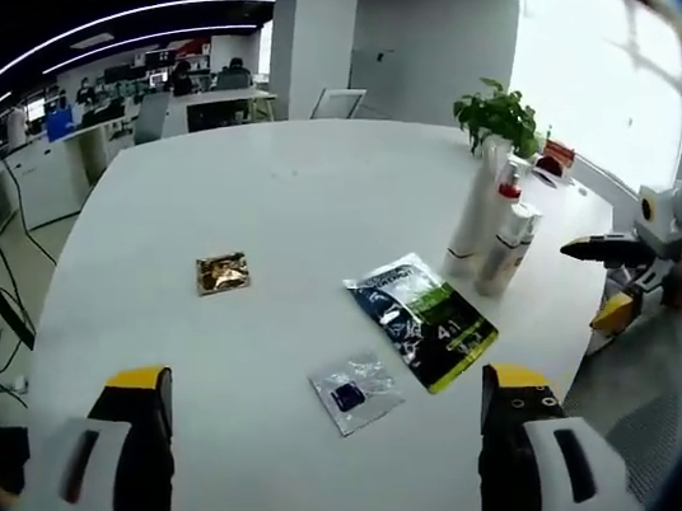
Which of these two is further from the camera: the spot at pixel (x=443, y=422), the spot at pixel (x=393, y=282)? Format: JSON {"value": "spot at pixel (x=393, y=282)"}
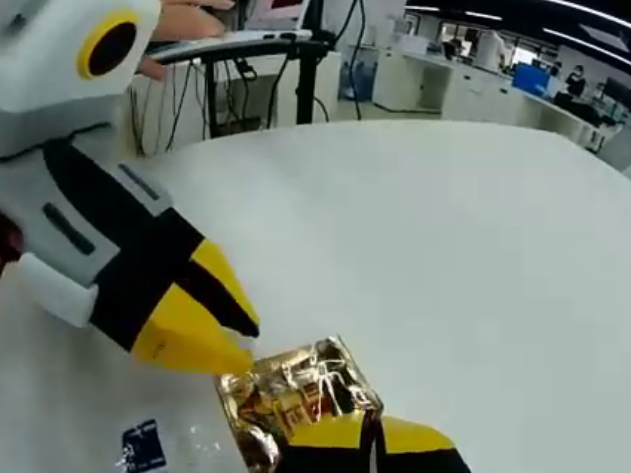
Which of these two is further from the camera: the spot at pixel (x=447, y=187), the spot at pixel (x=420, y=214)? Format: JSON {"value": "spot at pixel (x=447, y=187)"}
